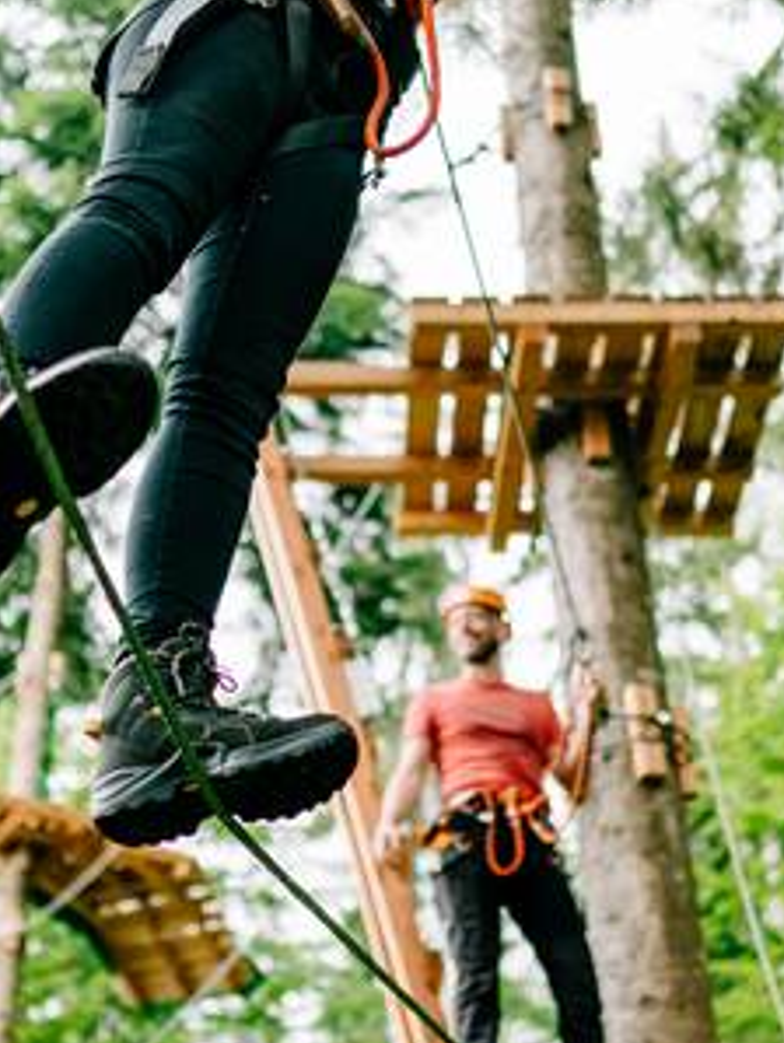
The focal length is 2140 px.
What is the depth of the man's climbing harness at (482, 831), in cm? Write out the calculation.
Edge pixels: (421, 843), (554, 831)
Physical size ≈ 32.5 cm
Apparent size = √((554 − 421)² + (843 − 831)²) = 134 px
Distance from the camera = focal length × physical size / apparent size = 2140 × 32.5 / 134 = 519.0 cm
